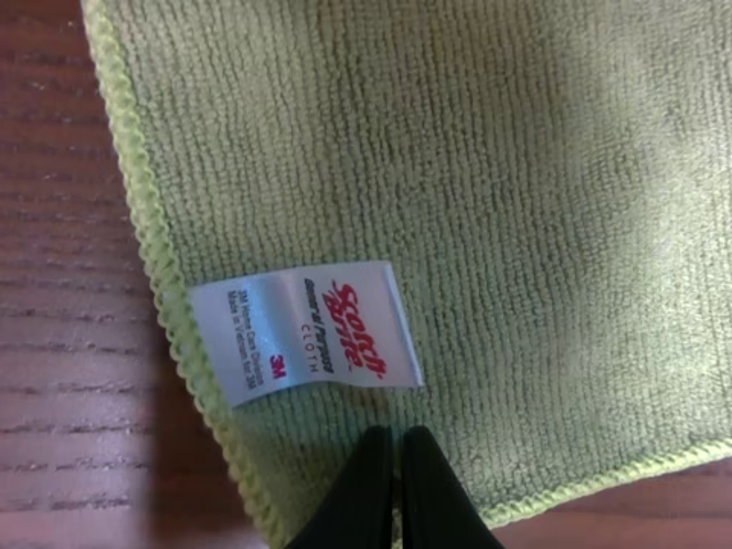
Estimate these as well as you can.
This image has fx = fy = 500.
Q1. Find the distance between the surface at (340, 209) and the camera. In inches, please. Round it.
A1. 4 inches.

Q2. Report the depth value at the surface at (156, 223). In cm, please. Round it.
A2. 9 centimeters.

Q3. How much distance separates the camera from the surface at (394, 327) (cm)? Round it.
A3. 9 centimeters.

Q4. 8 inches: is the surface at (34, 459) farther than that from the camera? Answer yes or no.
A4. No.

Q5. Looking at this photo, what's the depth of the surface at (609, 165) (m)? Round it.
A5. 0.10 meters.

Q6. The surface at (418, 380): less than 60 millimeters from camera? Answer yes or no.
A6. No.

